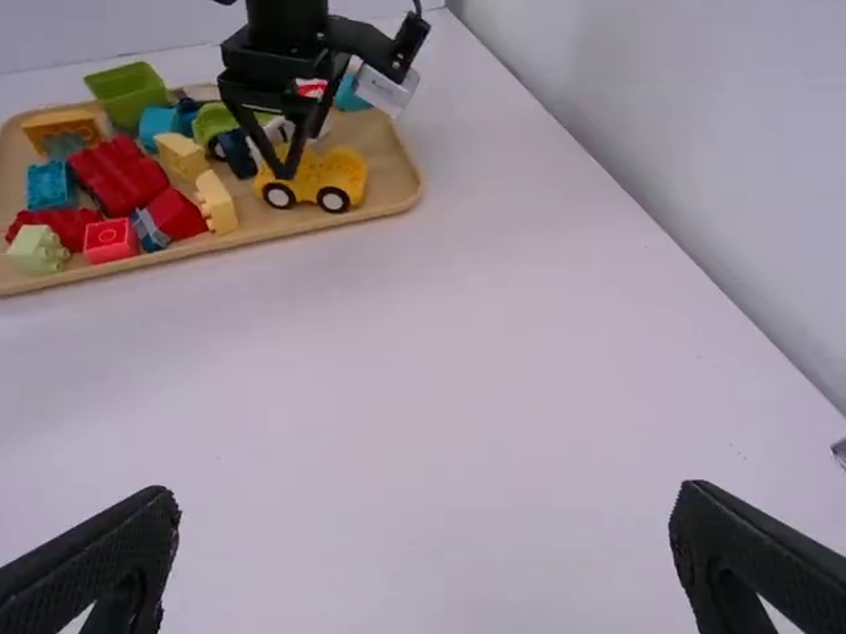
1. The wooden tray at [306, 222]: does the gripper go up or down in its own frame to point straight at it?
down
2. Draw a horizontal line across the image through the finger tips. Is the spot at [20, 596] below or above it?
below
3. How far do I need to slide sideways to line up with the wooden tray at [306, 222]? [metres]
left: 0.103
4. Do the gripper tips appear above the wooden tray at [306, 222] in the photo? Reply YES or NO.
NO
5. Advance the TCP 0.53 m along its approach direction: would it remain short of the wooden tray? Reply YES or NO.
NO
